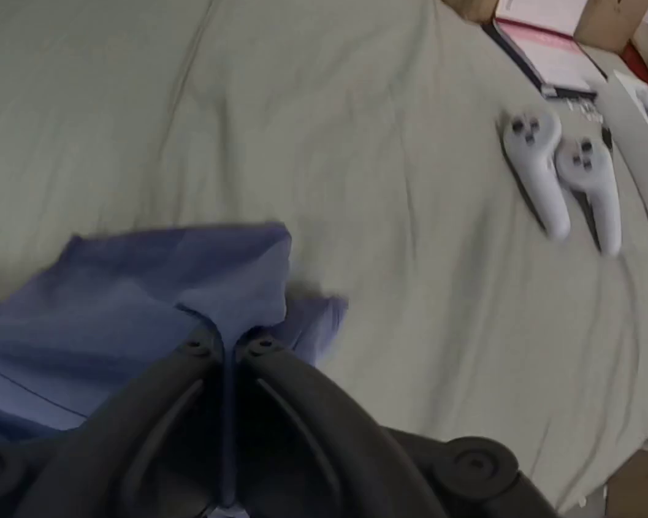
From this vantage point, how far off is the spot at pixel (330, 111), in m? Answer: around 0.306 m
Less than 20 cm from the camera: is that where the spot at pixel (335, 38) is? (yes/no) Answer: no
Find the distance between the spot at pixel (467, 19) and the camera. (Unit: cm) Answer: around 43.4 cm
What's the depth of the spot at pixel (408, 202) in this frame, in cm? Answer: around 28.3 cm
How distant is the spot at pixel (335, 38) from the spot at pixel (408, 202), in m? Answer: around 0.224 m
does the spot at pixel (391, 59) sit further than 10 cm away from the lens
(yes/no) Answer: yes
